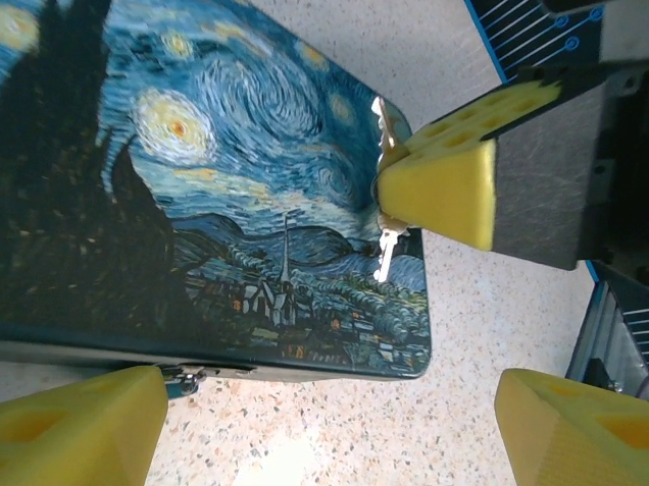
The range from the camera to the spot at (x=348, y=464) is 21 centimetres.
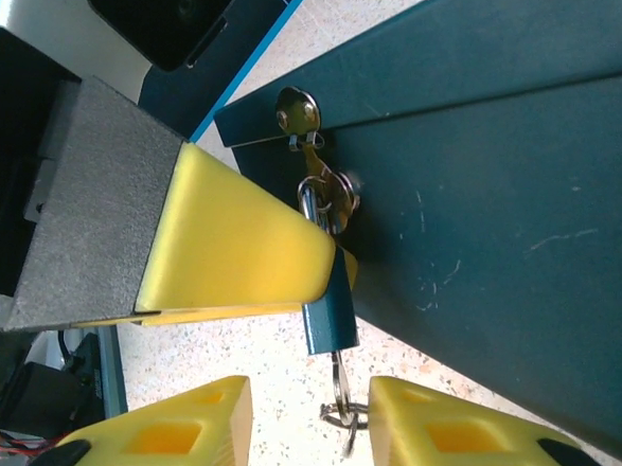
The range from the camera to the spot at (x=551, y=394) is 7 centimetres.
